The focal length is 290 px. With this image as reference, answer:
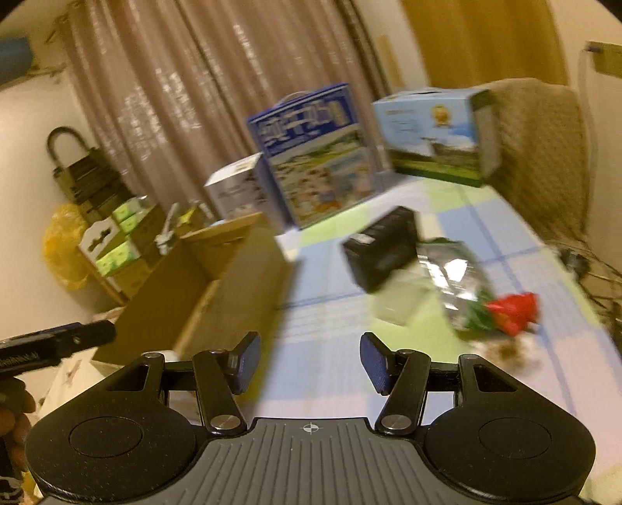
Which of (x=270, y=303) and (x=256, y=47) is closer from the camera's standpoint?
(x=270, y=303)

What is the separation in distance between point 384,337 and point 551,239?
30.76 inches

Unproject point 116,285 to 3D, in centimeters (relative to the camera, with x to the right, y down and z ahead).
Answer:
(-106.2, 9.7, 133.0)

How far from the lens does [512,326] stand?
0.255 metres

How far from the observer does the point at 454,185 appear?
1.929 ft

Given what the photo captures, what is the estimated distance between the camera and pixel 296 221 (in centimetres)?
65.9

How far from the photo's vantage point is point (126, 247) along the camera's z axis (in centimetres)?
113.1

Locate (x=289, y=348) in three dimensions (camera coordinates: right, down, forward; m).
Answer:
(-0.032, 0.118, 0.416)

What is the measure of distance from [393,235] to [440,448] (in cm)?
39.0

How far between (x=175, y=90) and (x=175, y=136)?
310 mm

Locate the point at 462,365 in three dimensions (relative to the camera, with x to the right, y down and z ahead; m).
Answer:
(0.047, 0.030, 0.078)

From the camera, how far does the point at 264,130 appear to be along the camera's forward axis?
537 millimetres

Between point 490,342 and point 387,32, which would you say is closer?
point 490,342

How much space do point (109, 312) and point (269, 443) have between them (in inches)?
71.70

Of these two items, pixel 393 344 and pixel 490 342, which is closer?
pixel 490 342

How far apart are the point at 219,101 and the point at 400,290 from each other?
1.496 m

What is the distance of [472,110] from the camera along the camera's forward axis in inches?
17.40

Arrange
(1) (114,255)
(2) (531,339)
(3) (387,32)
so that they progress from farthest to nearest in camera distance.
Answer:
(1) (114,255), (3) (387,32), (2) (531,339)

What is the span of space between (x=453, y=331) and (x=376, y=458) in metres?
0.331

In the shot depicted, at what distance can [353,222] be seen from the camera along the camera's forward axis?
0.624 m

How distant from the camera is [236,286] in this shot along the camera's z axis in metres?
0.393

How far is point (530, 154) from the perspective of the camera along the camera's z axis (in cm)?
60.1

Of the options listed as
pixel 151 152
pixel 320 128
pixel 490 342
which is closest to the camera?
pixel 490 342
